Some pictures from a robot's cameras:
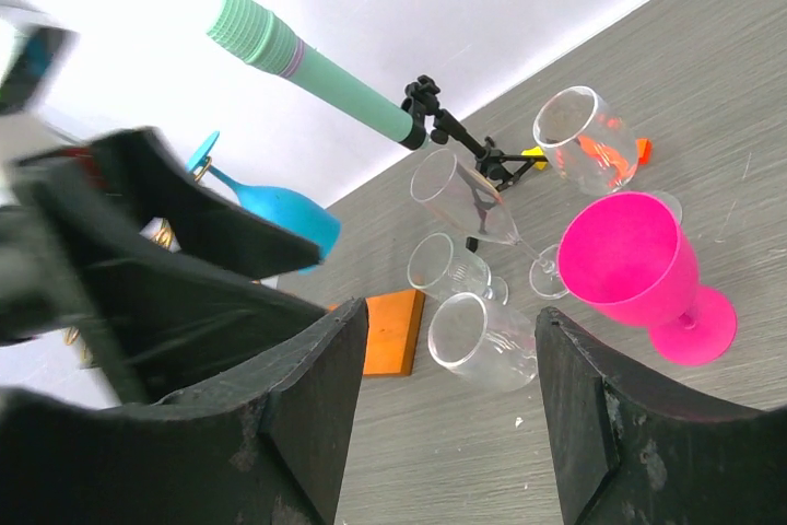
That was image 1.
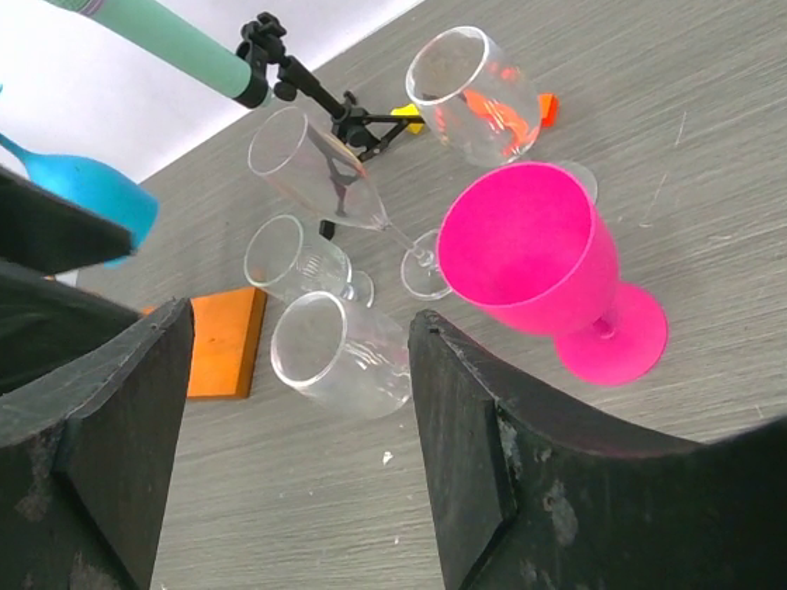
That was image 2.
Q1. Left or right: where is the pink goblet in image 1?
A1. Right.

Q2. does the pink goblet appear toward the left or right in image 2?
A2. Right.

